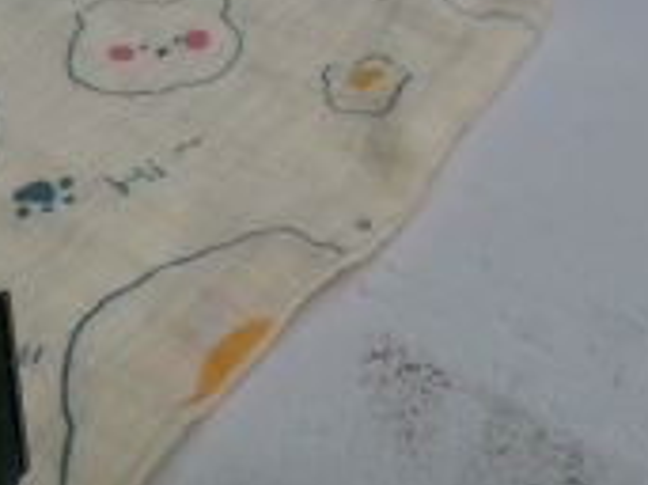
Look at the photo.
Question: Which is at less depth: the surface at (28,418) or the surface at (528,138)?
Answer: the surface at (28,418)

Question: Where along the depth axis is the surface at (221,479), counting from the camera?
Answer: roughly 14.8 centimetres

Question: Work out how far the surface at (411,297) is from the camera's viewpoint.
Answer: roughly 17.9 centimetres

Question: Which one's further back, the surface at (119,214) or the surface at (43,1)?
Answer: the surface at (43,1)

